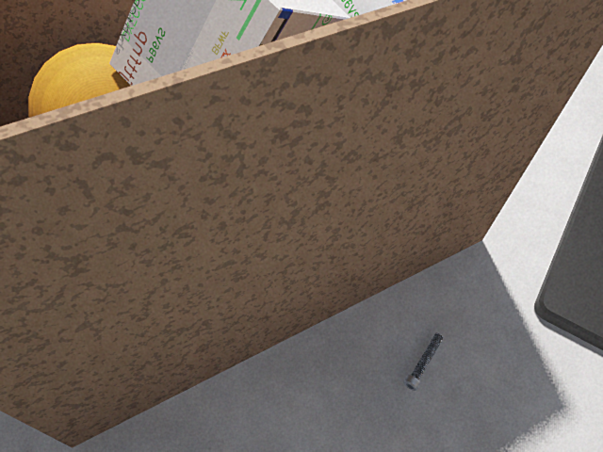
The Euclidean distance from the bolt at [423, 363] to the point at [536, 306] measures 91 mm.
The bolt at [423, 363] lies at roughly 307 mm from the camera.
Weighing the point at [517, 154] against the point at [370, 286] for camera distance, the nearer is the point at [517, 154].
